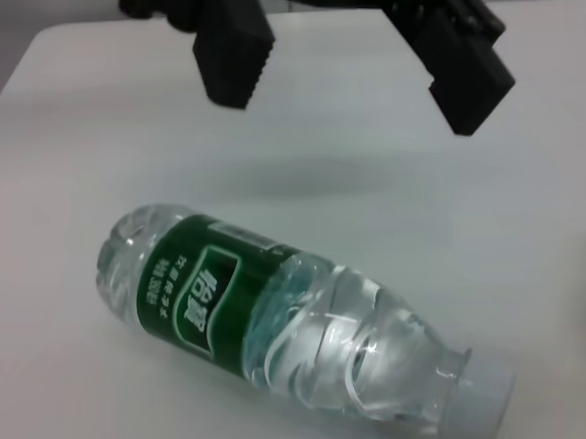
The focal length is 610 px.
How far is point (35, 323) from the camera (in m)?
0.298
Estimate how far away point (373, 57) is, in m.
0.540
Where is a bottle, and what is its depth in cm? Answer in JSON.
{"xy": [285, 318], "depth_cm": 23.4}
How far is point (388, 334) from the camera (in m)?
0.230
